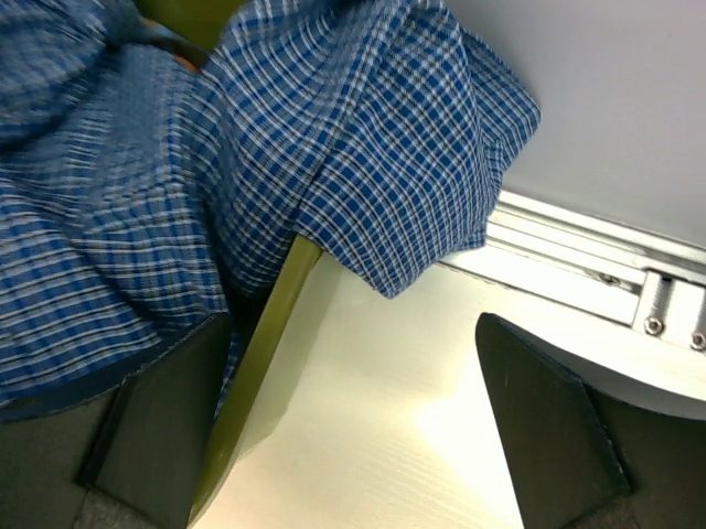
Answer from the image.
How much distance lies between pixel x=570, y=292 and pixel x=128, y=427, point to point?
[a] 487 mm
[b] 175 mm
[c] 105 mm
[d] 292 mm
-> d
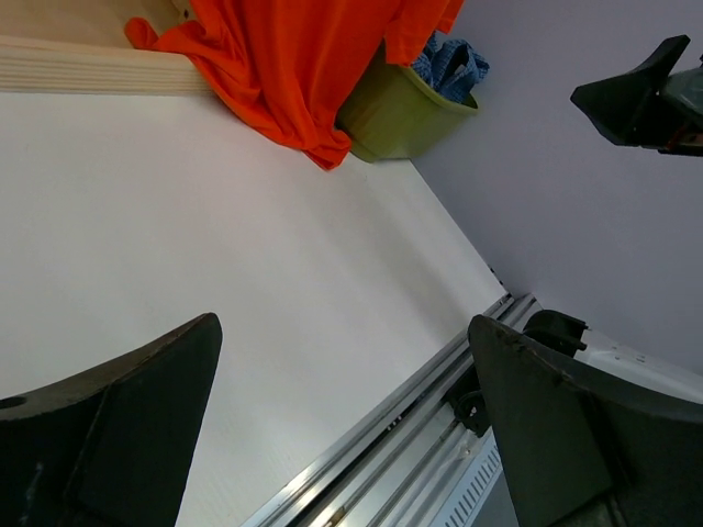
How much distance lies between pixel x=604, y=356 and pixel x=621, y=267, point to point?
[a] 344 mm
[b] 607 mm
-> a
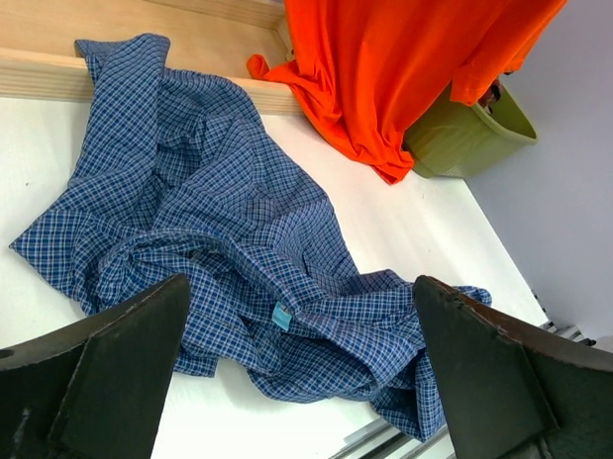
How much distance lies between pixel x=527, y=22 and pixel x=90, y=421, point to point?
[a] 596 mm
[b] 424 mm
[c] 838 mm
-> a
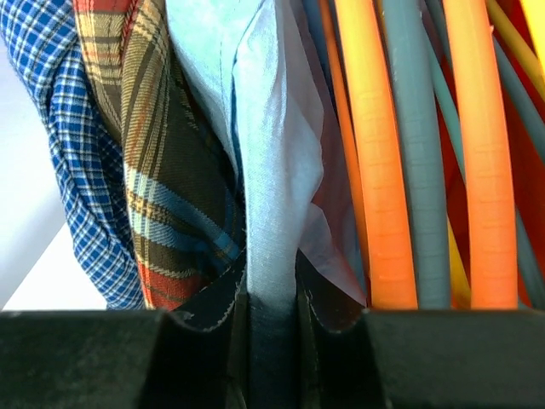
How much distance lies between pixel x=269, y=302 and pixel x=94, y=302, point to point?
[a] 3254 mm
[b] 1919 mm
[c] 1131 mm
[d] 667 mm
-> d
